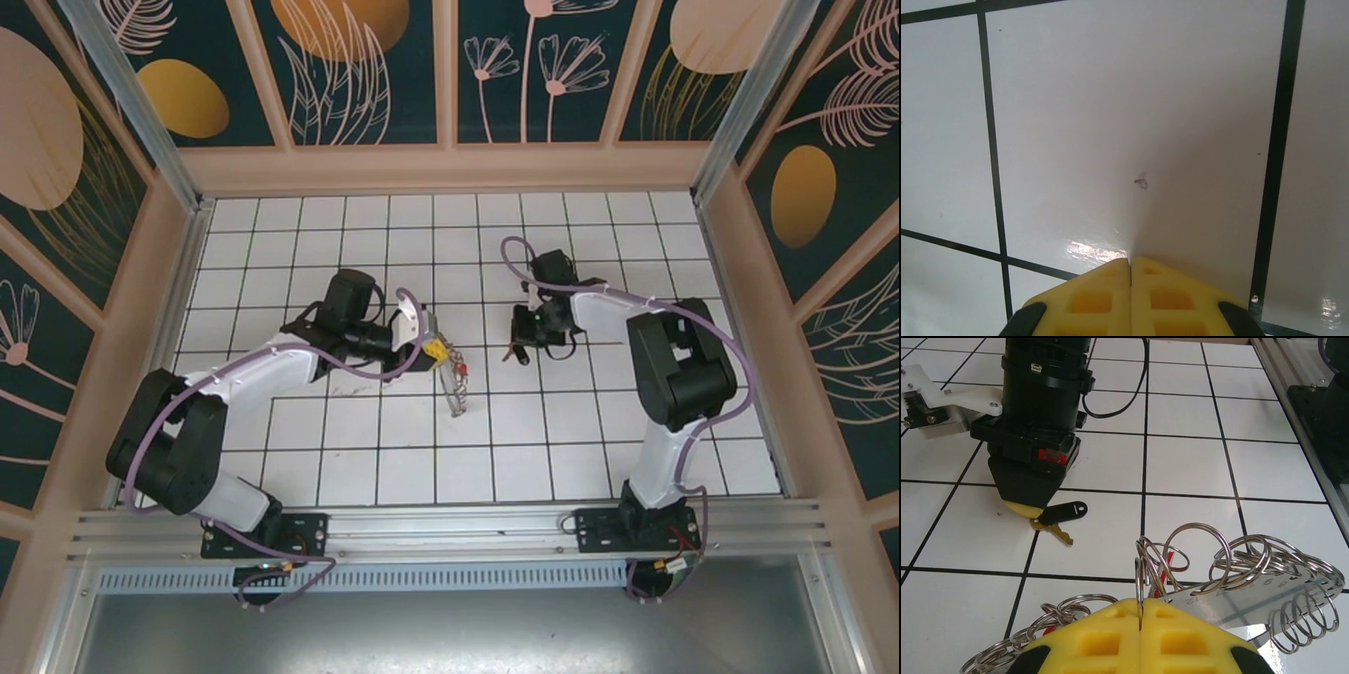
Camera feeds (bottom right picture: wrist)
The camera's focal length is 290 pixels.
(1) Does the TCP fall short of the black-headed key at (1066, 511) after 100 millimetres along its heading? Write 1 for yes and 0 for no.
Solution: 1
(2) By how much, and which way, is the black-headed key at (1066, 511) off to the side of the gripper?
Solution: Close to 72 millimetres to the left.
